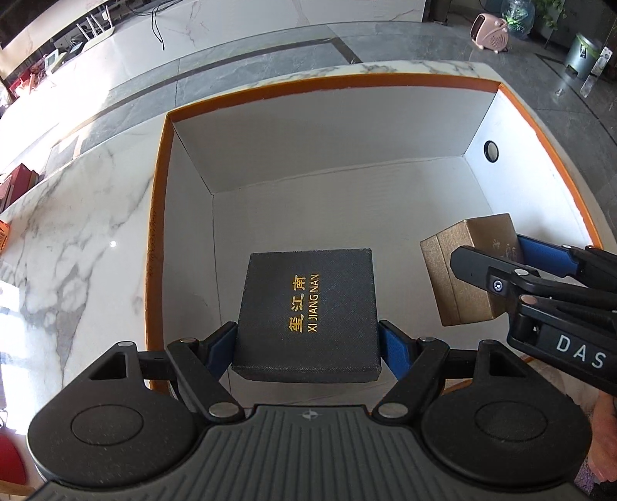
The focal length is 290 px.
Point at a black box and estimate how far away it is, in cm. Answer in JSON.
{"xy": [332, 306], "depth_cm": 13.5}
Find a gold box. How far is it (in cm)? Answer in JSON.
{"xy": [461, 303], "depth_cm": 15.0}
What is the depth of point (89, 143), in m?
0.94
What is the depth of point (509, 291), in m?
0.10
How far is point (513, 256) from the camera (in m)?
0.15
